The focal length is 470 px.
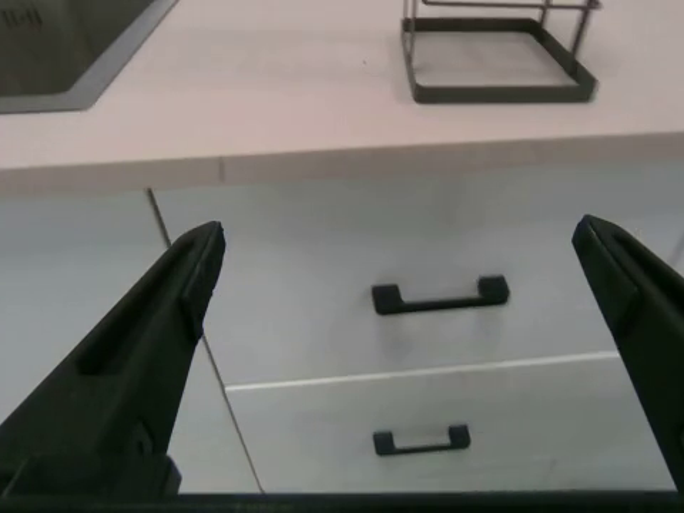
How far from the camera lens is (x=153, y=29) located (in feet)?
1.385

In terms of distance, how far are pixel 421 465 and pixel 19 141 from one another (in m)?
0.489

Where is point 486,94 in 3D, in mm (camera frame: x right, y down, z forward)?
(87, -97, 275)

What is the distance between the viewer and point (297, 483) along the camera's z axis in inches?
21.29

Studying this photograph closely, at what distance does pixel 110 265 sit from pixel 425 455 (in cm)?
39.3

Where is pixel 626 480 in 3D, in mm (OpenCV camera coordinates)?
(401, 316, 622)

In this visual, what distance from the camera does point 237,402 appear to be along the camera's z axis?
416 mm

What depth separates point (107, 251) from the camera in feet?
0.947

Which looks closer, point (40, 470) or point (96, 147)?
point (40, 470)

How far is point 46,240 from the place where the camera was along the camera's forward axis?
0.279 meters

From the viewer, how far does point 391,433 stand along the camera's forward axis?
1.561 feet

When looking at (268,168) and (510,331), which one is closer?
(268,168)

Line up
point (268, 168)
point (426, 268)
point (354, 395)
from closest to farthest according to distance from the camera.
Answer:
point (268, 168) < point (426, 268) < point (354, 395)

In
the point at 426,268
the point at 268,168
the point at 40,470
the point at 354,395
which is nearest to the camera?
the point at 40,470

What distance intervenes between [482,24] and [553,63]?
3.63 inches

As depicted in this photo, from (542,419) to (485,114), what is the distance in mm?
358

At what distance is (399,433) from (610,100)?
36.2 cm

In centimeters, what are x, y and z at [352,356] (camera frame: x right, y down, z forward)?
(0.9, 8.3, 38.3)

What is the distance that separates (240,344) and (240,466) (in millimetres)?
213

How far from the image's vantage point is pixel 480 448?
516mm

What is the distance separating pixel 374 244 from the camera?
299 millimetres

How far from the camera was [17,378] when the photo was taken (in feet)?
1.220

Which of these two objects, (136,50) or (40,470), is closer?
(40,470)
